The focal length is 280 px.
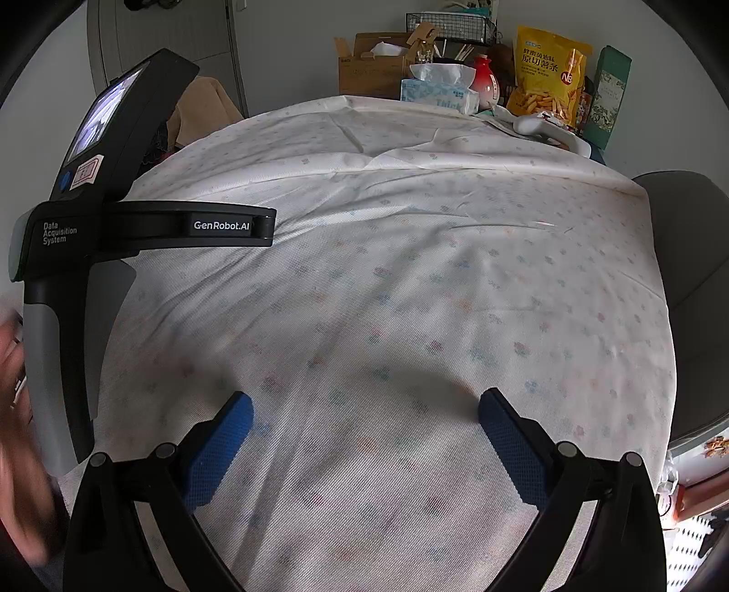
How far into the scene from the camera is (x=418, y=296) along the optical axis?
0.139 meters

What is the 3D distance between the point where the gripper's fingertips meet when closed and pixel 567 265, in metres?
0.163

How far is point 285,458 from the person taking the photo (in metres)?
0.097

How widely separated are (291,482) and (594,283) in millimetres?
219

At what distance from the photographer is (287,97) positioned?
3.870 feet

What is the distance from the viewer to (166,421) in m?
0.098

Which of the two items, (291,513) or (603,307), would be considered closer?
(291,513)

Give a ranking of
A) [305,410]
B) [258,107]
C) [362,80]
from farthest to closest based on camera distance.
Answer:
[258,107]
[362,80]
[305,410]

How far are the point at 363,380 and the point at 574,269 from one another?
0.167 m

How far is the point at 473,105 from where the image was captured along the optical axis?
394mm

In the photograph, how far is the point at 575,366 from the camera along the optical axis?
11.4 centimetres

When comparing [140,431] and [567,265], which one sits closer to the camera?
[140,431]

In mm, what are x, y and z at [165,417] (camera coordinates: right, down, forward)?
(-92, 49, 99)

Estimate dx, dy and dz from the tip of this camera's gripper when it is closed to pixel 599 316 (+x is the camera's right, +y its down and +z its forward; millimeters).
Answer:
(150, -33, 4)

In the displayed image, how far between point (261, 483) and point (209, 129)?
0.774 metres

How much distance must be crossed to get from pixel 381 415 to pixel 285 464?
43 mm

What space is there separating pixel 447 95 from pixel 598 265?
0.423m

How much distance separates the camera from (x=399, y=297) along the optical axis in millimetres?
138

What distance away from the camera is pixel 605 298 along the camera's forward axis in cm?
14.2

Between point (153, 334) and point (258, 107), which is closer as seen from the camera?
point (153, 334)

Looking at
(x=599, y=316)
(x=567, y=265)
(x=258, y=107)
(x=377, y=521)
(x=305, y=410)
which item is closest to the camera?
(x=377, y=521)

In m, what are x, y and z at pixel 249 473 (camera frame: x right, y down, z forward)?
(-0.047, 0.065, 0.093)

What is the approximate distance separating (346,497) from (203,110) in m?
0.840

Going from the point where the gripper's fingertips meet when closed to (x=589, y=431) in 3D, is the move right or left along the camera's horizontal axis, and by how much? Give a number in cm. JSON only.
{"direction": "right", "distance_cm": 10.7}

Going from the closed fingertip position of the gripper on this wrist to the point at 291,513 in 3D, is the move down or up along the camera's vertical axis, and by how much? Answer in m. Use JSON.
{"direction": "down", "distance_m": 0.041}

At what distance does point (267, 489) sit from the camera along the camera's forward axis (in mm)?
89

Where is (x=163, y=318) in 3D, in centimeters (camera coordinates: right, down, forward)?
(-11.4, 0.4, 12.9)
